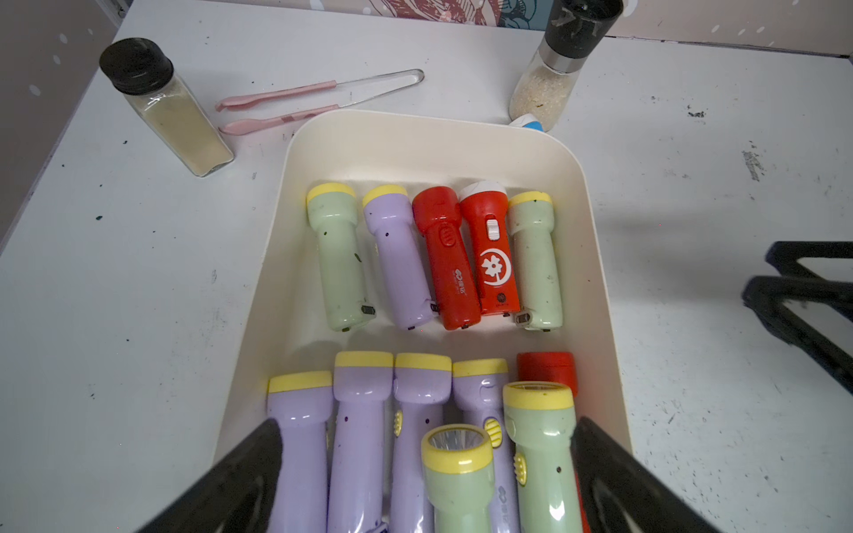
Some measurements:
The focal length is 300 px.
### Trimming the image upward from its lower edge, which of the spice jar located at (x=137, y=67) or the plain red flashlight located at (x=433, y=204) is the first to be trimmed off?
The plain red flashlight

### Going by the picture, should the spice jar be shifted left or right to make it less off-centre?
Right

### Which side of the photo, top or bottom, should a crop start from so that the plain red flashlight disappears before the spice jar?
Bottom

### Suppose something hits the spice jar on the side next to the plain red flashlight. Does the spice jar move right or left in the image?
Left

